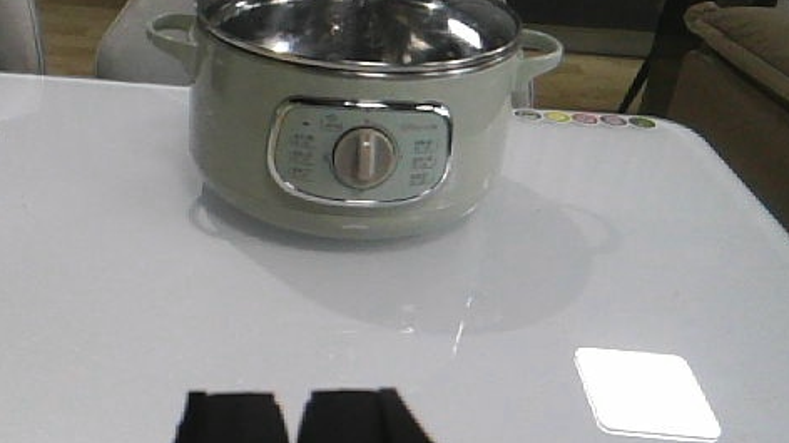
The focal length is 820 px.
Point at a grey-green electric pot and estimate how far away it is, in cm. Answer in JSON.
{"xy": [358, 77], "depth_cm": 50.5}
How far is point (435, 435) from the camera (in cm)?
43.2
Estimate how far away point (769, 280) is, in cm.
58.5
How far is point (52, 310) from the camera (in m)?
0.509
